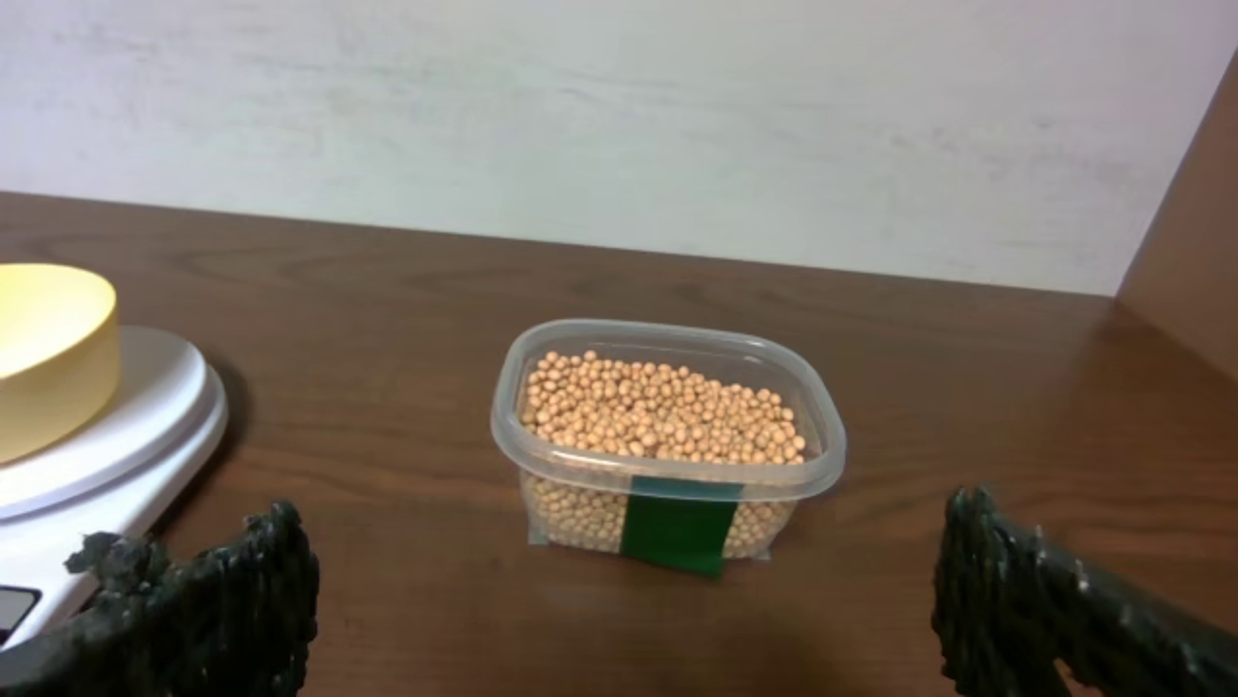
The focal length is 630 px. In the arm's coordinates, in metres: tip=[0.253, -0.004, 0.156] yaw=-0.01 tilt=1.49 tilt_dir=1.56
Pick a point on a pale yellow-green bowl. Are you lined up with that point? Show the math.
Pale yellow-green bowl: at (58, 299)
Spot straight below the gripper: below the picture
Offset right in the picture ≈ -0.271 m
Offset up in the picture ≈ 0.210 m
Picture right, in the arm's axes = (cos(yaw), sin(yaw)) = (cos(-0.01), sin(-0.01)) = (1.000, -0.010)
Picture up, in the arm's axes = (-sin(yaw), cos(yaw)) = (0.010, 1.000)
Move = offset right × picture right + offset up × picture up = -0.271 × (1.000, -0.010) + 0.210 × (0.010, 1.000) = (-0.269, 0.213) m
Goal = tip + move = (0.253, -0.004) + (-0.269, 0.213) = (-0.016, 0.209) m
Length of the move = √((-0.269)² + 0.213²) = 0.343 m
Lined up (within 0.02 m)? 0.343 ≥ 0.02, so no
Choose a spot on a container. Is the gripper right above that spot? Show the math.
Container: at (587, 486)
Spot straight below the gripper: below the picture
Offset right in the picture ≈ -0.003 m
Offset up in the picture ≈ 0.133 m
Picture right, in the arm's axes = (cos(yaw), sin(yaw)) = (cos(-0.01), sin(-0.01)) = (1.000, -0.010)
Picture up, in the arm's axes = (-sin(yaw), cos(yaw)) = (0.010, 1.000)
Move = offset right × picture right + offset up × picture up = -0.003 × (1.000, -0.010) + 0.133 × (0.010, 1.000) = (-0.002, 0.133) m
Goal = tip + move = (0.253, -0.004) + (-0.002, 0.133) = (0.251, 0.129) m
Length of the move = √((-0.002)² + 0.133²) = 0.133 m
Lined up (within 0.02 m)? 0.133 ≥ 0.02, so no
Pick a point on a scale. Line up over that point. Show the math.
Scale: at (101, 481)
Spot straight below the gripper: below the picture
Offset right in the picture ≈ -0.212 m
Offset up in the picture ≈ 0.136 m
Picture right, in the arm's axes = (cos(yaw), sin(yaw)) = (cos(-0.01), sin(-0.01)) = (1.000, -0.010)
Picture up, in the arm's axes = (-sin(yaw), cos(yaw)) = (0.010, 1.000)
Move = offset right × picture right + offset up × picture up = -0.212 × (1.000, -0.010) + 0.136 × (0.010, 1.000) = (-0.211, 0.138) m
Goal = tip + move = (0.253, -0.004) + (-0.211, 0.138) = (0.042, 0.134) m
Length of the move = √((-0.211)² + 0.138²) = 0.252 m
Already lined up (within 0.02 m)? 0.252 ≥ 0.02, so no
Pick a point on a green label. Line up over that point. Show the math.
Green label: at (677, 529)
Spot straight below the gripper: below the picture
Offset right in the picture ≈ 0.038 m
Offset up in the picture ≈ 0.137 m
Picture right, in the arm's axes = (cos(yaw), sin(yaw)) = (cos(-0.01), sin(-0.01)) = (1.000, -0.010)
Picture up, in the arm's axes = (-sin(yaw), cos(yaw)) = (0.010, 1.000)
Move = offset right × picture right + offset up × picture up = 0.038 × (1.000, -0.010) + 0.137 × (0.010, 1.000) = (0.039, 0.137) m
Goal = tip + move = (0.253, -0.004) + (0.039, 0.137) = (0.292, 0.133) m
Length of the move = √(0.039² + 0.137²) = 0.142 m
Already lined up (within 0.02 m)? 0.142 ≥ 0.02, so no
